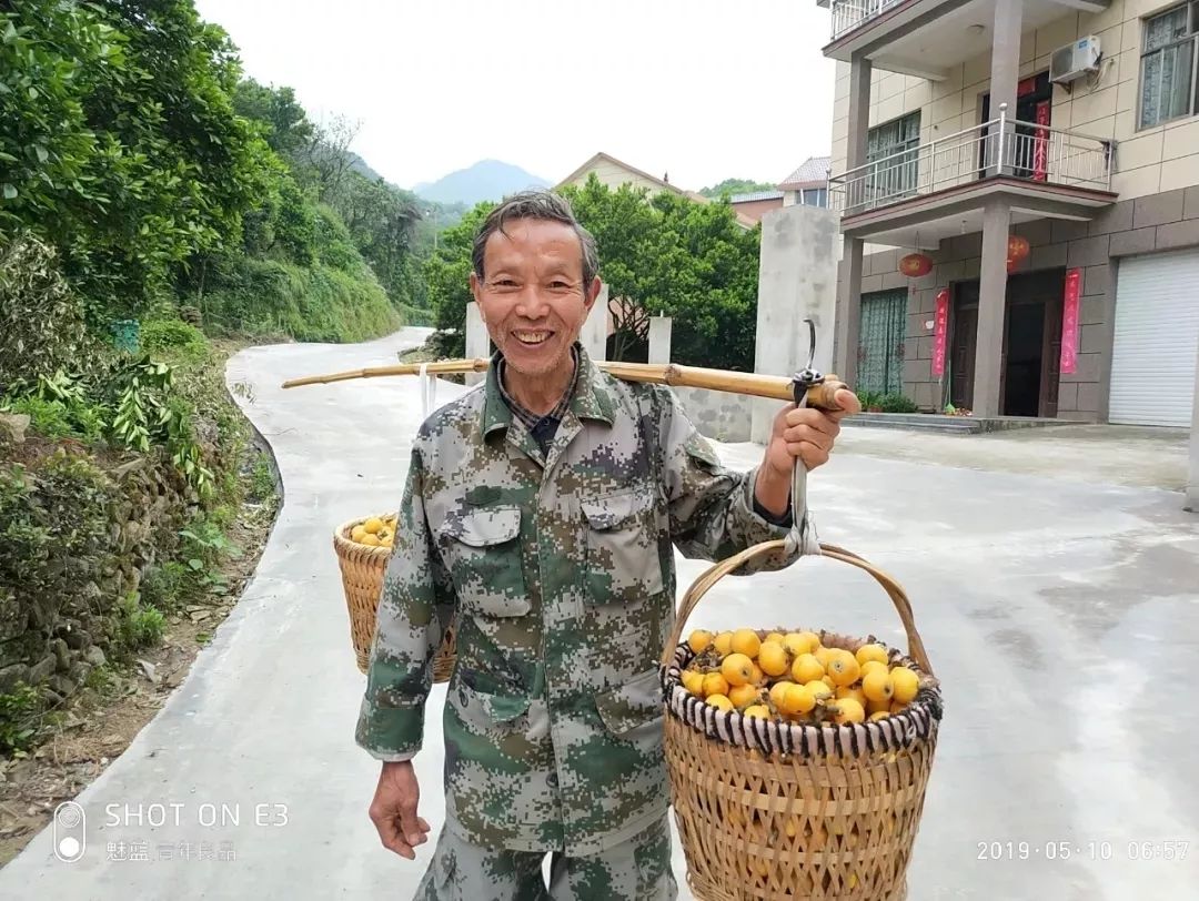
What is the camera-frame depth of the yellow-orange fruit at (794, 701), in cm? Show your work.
Edges: (776, 705), (815, 705)
True size across the line of sight: about 6.2 cm
Apparent size = 815 - 776 = 39 px
Focal length: about 860 px
Depth = focal length * true size / apparent size = 860 * 6.2 / 39 = 136.7 cm
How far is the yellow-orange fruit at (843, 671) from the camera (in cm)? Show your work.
Edges: (843, 650), (843, 687)
True size across the line of sight: about 6.2 cm
Apparent size = 687 - 650 = 37 px
Depth = focal length * true size / apparent size = 860 * 6.2 / 37 = 144.1 cm
